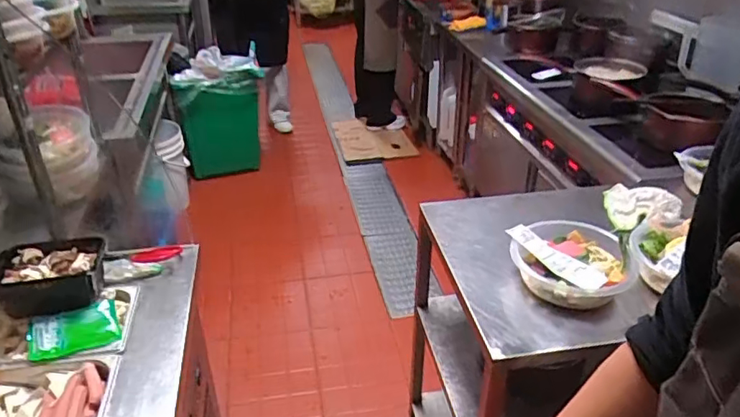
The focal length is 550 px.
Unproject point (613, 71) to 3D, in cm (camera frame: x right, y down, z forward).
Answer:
(83.8, -47.2, 190.7)

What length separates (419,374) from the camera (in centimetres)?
173.4

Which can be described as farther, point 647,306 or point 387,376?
point 387,376

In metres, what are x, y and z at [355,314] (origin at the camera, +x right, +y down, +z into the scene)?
(-0.056, 0.423, 2.211)

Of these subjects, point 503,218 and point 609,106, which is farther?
point 609,106

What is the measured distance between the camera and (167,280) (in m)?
1.088

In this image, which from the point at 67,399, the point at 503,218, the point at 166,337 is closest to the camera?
the point at 67,399

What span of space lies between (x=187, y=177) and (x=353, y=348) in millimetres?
1344

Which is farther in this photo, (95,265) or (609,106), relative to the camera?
(609,106)

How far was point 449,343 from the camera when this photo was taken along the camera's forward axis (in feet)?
4.509

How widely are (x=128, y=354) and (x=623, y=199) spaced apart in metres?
1.113

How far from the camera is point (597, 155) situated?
1.778 metres

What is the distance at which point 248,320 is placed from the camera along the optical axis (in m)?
2.105

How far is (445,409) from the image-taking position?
1654mm

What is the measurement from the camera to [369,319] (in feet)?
7.253

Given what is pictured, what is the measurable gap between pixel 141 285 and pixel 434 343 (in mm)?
699

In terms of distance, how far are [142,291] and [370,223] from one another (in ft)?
6.060

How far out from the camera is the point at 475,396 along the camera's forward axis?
48.37 inches

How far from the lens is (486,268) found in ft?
3.663

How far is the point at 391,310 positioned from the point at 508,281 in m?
1.244

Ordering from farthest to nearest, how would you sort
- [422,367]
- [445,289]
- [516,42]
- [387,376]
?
[516,42], [387,376], [422,367], [445,289]

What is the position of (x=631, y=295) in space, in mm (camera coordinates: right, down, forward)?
(469, 155, 990)

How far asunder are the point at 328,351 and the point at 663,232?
126.3 cm
